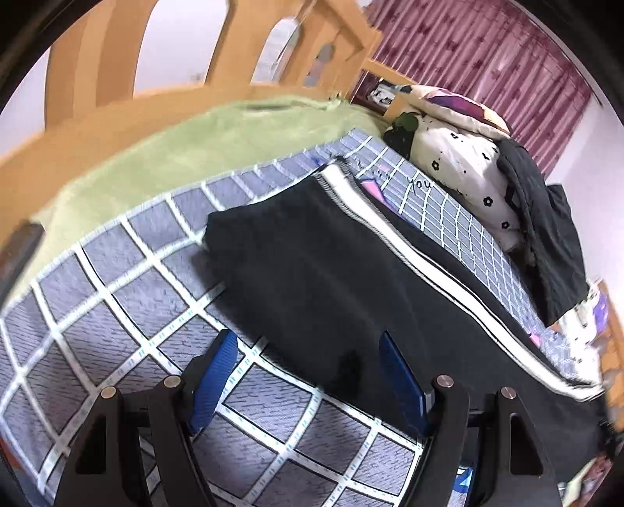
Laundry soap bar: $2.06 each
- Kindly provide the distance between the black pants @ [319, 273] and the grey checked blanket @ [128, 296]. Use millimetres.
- My estimate is 120 mm.
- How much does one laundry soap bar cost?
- $2.06
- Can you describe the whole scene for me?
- A black garment with a white stripe lies on a bed covered with a grey and white checked cloth. Gripper fingers with blue pads reach in from the bottom of the view. Behind are a wooden bed frame, a pile of pillows and dark fabric, and a reddish patterned curtain.
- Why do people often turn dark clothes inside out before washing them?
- It helps protect the outer side from fading and wear.
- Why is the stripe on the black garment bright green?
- It isn't green; it's white.
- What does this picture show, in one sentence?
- It shows a black garment with a white stripe spread on a checked bed, with gripper fingers in the foreground.
